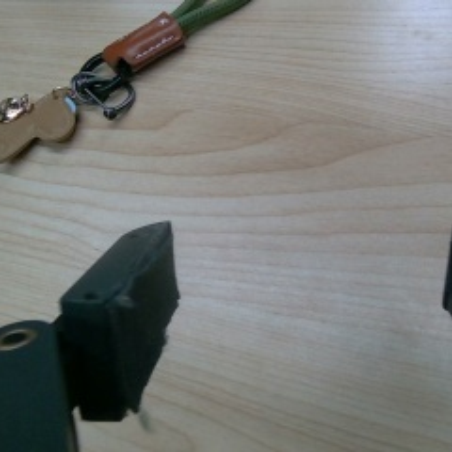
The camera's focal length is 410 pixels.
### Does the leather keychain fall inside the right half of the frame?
no

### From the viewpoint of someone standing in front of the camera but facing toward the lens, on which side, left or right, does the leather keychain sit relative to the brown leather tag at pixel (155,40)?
right

